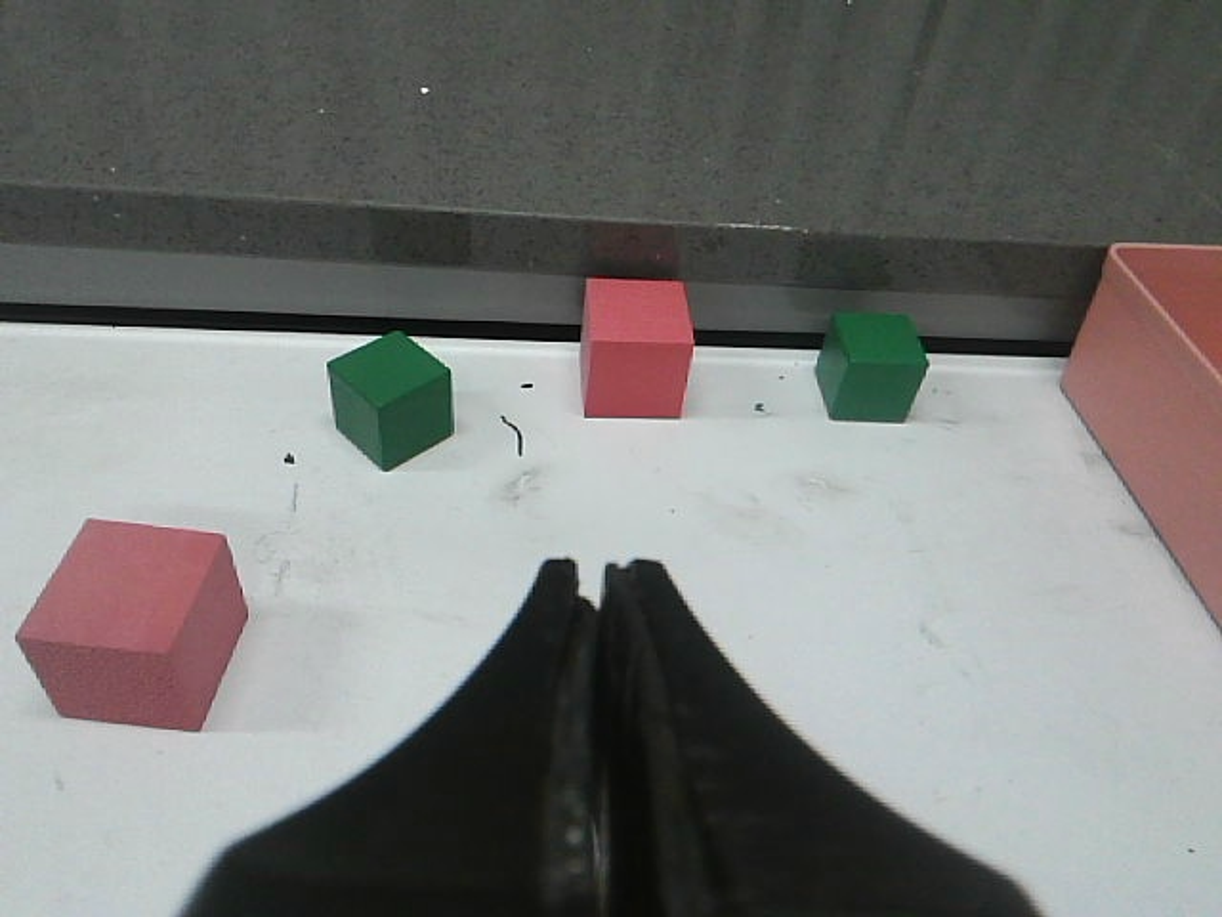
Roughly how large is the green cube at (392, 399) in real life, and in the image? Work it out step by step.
Actual size ≈ 6.5 cm
Opposite edges: (368, 345), (417, 453)
Size in pixels = sqrt((417 - 368)^2 + (453 - 345)^2) = 119 px
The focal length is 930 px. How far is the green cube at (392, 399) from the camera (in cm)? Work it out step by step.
Distance = focal length * actual size / size in pixels = 930 * 6.5 / 119 = 50.8 cm
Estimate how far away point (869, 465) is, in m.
0.557
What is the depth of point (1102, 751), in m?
0.433
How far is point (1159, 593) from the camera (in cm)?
50.6
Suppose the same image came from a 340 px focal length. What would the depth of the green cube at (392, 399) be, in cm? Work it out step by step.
Distance = focal length * actual size / size in pixels = 340 * 6.5 / 119 = 18.6 cm
